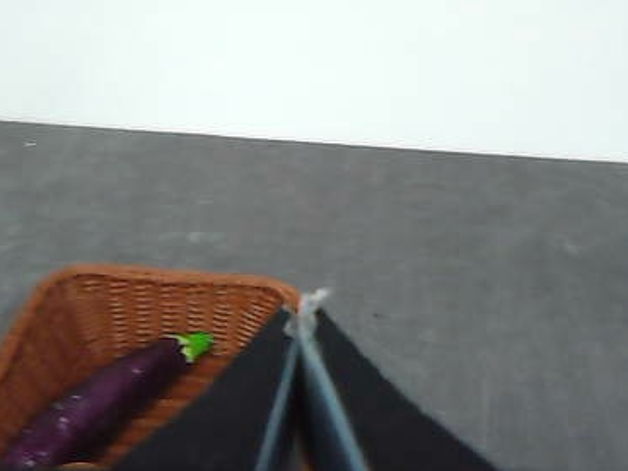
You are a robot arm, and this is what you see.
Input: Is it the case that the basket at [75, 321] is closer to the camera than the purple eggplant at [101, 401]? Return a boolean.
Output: false
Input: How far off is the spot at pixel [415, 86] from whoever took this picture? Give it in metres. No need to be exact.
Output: 0.82 m
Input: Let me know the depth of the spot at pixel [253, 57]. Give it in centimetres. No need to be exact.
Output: 80 cm
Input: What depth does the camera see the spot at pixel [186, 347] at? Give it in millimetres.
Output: 552 mm
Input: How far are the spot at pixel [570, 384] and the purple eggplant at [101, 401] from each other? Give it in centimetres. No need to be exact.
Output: 34 cm
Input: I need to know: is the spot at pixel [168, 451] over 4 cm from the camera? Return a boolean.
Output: true
